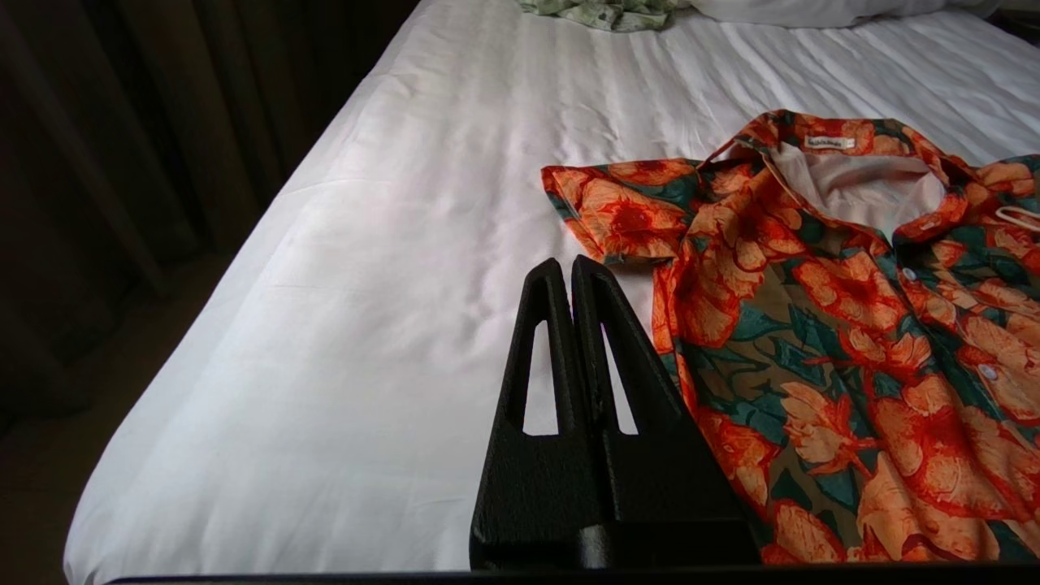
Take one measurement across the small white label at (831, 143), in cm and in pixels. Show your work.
Real size: about 6.0 cm
Opposite edges: (805, 143), (855, 143)
Apparent size = 855 - 805 = 50 px
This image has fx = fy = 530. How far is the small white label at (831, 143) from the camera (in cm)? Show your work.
Distance from the camera = focal length * real size / apparent size = 530 * 6.0 / 50 = 63.6 cm
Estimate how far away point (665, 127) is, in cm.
69.6
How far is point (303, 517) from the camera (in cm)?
25.3
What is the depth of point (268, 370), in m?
0.309
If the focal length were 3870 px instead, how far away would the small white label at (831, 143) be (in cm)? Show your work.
Distance from the camera = focal length * real size / apparent size = 3870 * 6.0 / 50 = 464.4 cm
